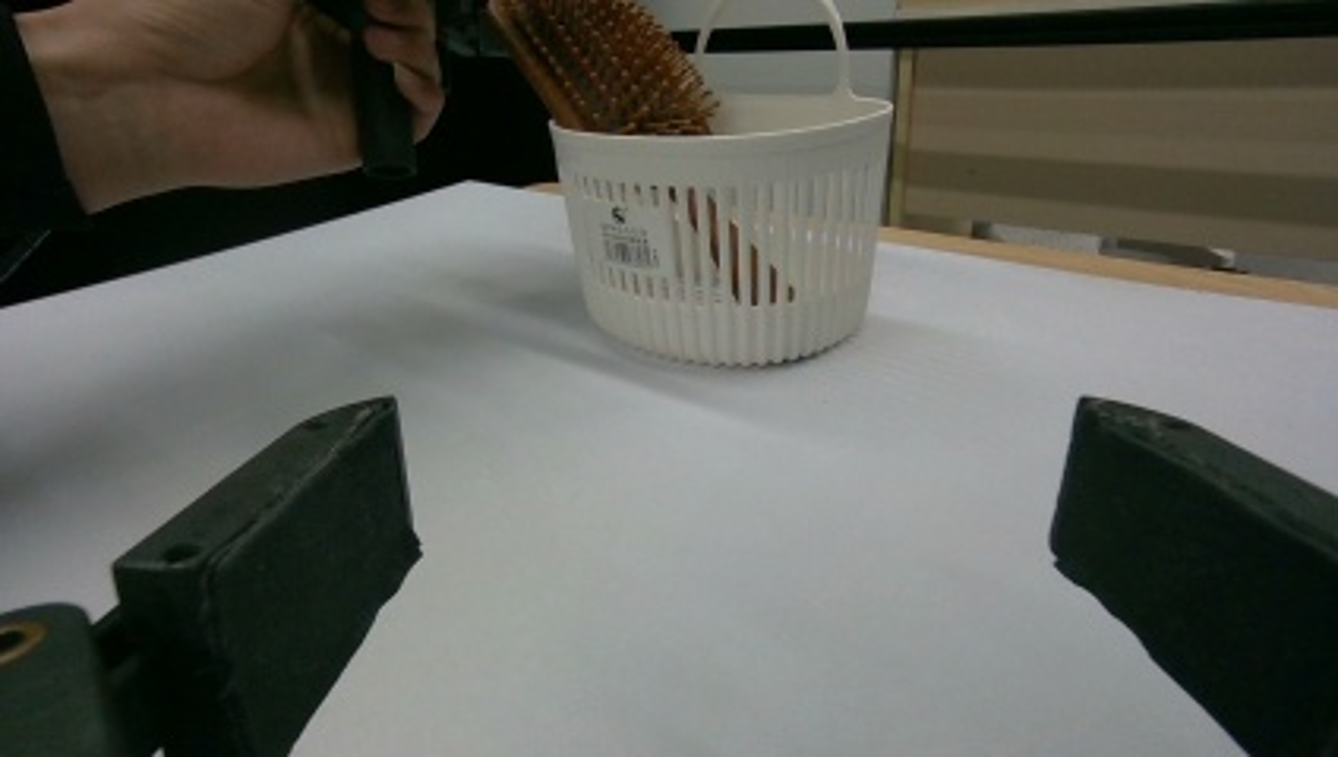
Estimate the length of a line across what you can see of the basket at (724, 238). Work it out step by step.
Physical span ≈ 15.1 cm
Edge pixels: (583, 288), (888, 144)
Apparent span = √((888 − 583)² + (288 − 144)²) = 337 px
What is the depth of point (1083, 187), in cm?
126.5
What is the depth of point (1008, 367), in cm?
29.4
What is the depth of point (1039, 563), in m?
0.19
